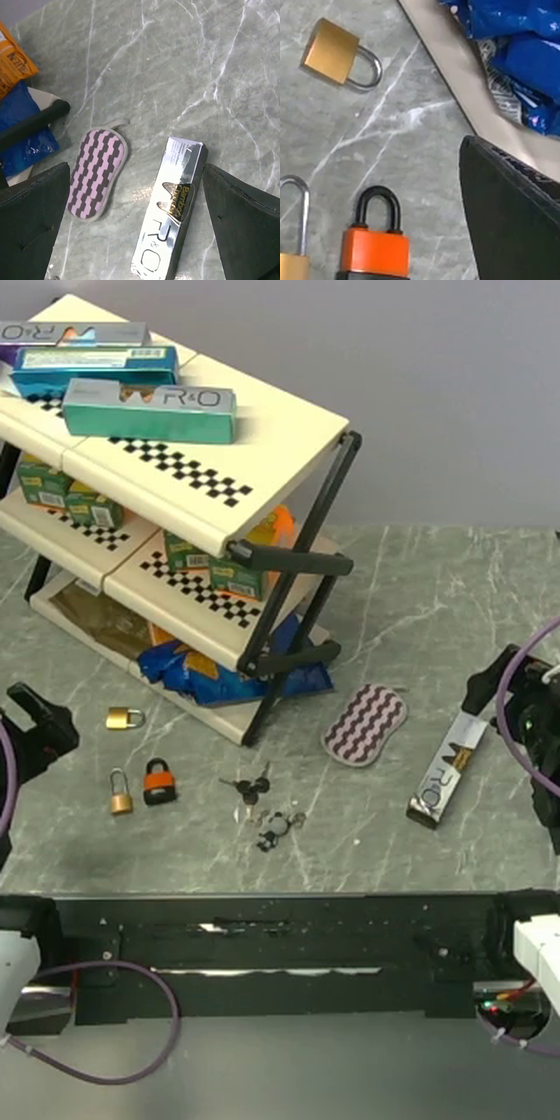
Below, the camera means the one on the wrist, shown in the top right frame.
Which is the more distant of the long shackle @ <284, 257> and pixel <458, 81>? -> pixel <458, 81>
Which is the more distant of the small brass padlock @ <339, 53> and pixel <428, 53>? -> pixel <428, 53>
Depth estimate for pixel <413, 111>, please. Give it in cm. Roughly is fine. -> 40 cm
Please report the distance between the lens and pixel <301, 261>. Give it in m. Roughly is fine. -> 0.32 m
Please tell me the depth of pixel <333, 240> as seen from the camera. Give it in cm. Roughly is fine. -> 35 cm
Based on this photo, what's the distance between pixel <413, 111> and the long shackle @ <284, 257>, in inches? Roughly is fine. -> 6 in
